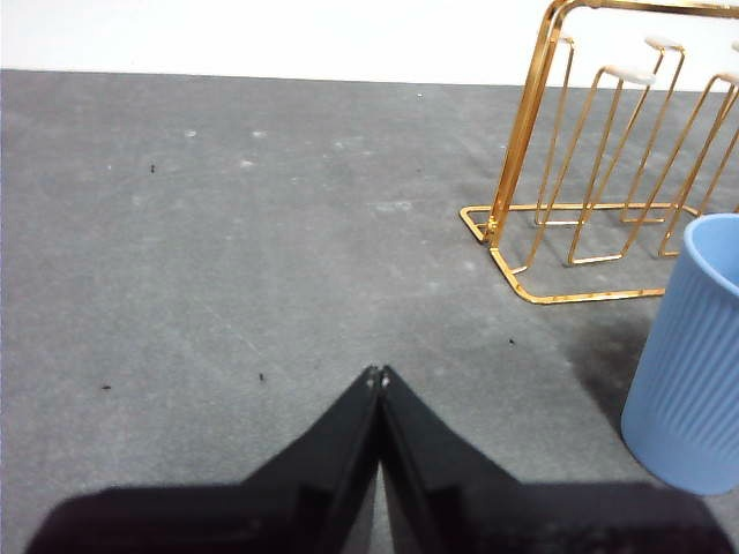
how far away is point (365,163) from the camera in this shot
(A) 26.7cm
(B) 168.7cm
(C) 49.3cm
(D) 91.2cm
(C) 49.3cm
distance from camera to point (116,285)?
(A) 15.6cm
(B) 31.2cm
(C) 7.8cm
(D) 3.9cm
(B) 31.2cm
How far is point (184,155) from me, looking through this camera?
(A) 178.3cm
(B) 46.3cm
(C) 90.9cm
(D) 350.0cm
(B) 46.3cm
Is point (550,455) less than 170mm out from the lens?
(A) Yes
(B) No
(B) No
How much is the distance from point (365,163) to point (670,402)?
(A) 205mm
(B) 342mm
(B) 342mm
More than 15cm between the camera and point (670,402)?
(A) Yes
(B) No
(A) Yes
